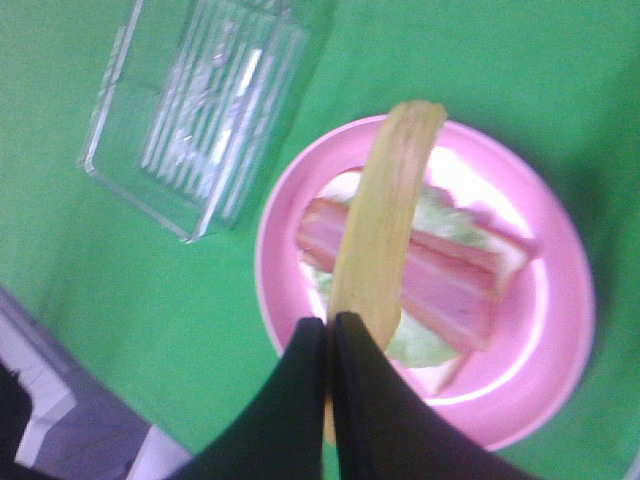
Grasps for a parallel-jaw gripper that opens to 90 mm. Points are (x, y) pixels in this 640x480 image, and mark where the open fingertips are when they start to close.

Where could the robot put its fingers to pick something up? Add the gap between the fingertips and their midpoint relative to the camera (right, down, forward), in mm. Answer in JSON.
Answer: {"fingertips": [[193, 212], [218, 240]], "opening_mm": 35, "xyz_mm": [-95, 4, 415]}

